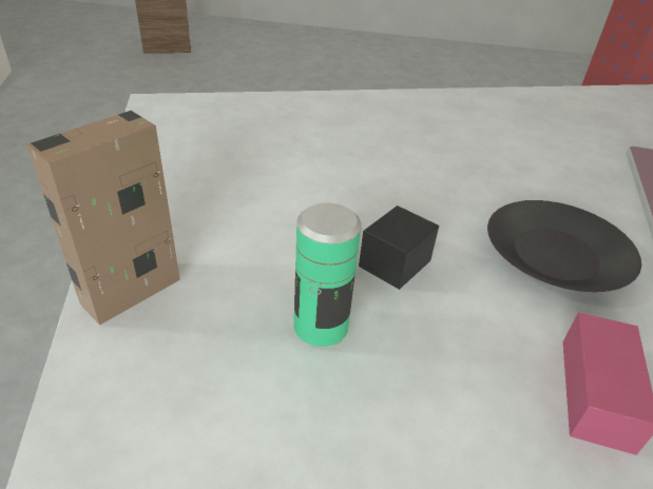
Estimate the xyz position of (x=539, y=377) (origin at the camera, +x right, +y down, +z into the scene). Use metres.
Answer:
(0.193, 0.121, 0.491)

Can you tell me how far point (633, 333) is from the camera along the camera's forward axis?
482 mm

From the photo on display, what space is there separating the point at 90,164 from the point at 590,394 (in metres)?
0.435

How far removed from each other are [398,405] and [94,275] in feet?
0.958

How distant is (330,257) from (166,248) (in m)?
0.188

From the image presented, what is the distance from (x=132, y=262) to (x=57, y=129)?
6.585 feet

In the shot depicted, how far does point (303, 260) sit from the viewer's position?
1.444 ft

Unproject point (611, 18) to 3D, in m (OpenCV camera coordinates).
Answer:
(0.671, -0.534, 1.289)

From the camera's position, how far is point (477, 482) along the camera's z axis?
410 millimetres

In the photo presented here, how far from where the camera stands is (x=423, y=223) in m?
0.575

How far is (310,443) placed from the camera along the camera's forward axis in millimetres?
425

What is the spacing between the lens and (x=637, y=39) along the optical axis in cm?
121.1

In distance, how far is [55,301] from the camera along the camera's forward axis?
1437mm

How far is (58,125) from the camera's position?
2.213m

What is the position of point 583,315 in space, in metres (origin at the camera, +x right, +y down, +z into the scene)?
(0.234, 0.065, 0.496)

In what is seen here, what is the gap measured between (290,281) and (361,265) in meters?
0.081

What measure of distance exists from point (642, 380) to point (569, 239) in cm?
24.0

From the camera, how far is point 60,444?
408 mm
